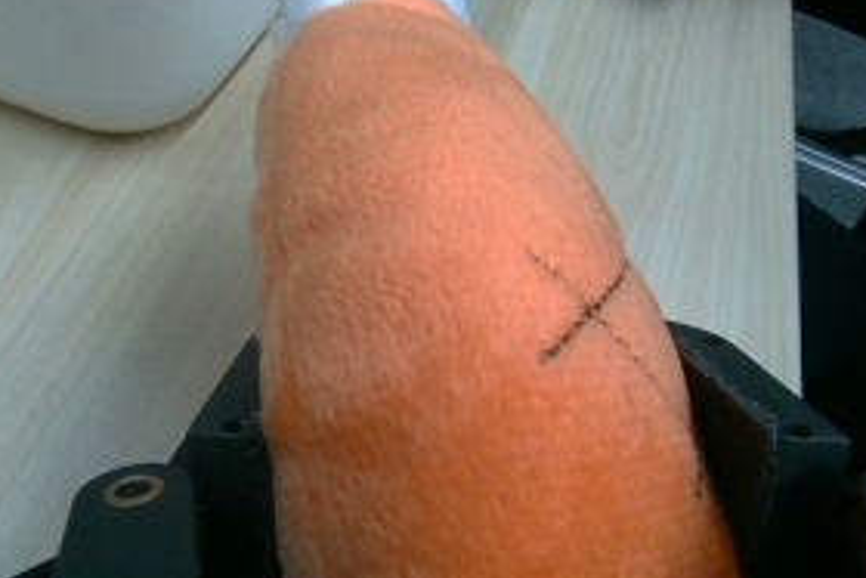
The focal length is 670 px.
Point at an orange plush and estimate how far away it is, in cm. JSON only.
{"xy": [502, 536], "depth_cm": 6.0}
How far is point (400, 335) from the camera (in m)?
0.06
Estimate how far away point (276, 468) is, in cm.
6.8
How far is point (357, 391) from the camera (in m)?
0.06
